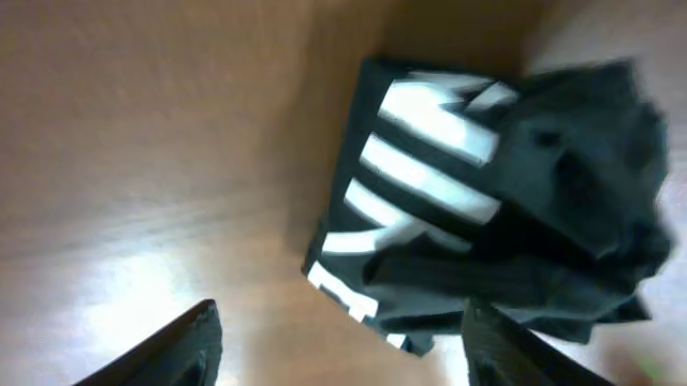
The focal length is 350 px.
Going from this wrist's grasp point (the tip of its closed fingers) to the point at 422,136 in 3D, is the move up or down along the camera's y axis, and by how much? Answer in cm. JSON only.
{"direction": "up", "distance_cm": 6.3}

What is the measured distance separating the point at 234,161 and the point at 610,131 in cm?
21.3

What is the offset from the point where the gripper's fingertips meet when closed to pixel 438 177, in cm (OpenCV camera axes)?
(5.0, -4.2, 8.7)

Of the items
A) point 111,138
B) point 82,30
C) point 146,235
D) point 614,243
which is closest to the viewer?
point 614,243

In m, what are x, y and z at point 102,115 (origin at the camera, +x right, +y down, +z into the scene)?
(-0.152, -0.049, 0.217)

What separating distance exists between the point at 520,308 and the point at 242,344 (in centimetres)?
25.0

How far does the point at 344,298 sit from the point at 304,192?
0.261ft

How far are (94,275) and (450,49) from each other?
307 mm

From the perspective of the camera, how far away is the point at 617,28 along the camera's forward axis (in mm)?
219

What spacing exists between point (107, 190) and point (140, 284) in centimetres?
8.5

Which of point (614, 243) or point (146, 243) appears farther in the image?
point (146, 243)

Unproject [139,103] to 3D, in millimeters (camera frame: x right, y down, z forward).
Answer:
(-128, -56, 215)

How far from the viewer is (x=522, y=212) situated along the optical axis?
17.5 centimetres

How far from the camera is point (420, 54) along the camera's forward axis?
8.51 inches

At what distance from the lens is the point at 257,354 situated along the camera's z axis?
1.066ft

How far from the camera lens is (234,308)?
0.297m

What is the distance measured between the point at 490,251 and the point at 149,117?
219 mm

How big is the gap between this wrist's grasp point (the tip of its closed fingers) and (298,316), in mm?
229

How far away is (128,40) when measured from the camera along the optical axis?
0.199 m

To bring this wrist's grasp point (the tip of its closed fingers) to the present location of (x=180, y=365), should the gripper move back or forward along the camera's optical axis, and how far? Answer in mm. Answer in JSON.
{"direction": "back", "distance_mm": 21}

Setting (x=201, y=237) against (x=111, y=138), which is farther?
(x=201, y=237)

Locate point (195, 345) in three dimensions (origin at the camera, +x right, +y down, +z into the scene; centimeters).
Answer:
(-3.4, 3.5, 8.0)

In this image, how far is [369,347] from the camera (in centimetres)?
33.4

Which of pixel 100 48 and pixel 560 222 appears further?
pixel 100 48

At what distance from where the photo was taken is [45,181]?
0.233 m

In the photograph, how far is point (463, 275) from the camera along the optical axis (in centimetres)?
17.4

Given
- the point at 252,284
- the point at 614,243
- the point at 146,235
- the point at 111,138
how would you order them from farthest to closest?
the point at 252,284 → the point at 146,235 → the point at 111,138 → the point at 614,243
